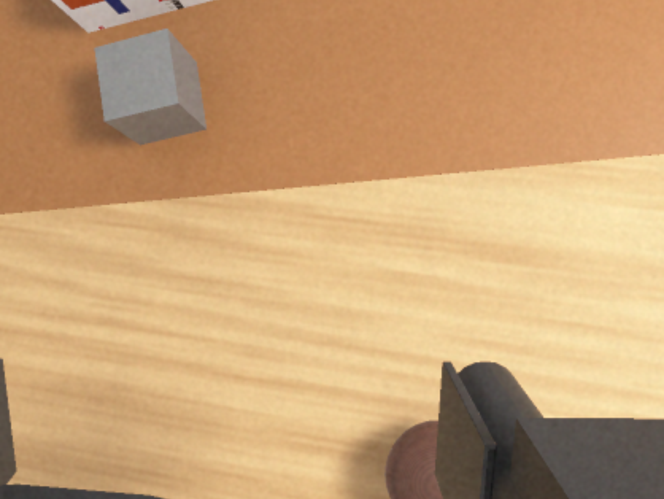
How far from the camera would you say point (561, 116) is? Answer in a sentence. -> Point (561, 116) sits about 0.276 meters away.
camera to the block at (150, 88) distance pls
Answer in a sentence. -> The depth is 0.269 meters.
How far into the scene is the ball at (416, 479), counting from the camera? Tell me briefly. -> Depth: 0.229 meters.
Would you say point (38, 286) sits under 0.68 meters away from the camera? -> yes
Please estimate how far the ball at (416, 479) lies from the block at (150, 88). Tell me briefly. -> Best guess: 0.179 meters.
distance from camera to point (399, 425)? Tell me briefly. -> Depth: 0.269 meters.
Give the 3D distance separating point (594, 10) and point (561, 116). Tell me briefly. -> About 0.045 meters apart.
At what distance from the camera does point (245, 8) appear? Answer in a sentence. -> It's roughly 0.304 meters from the lens.
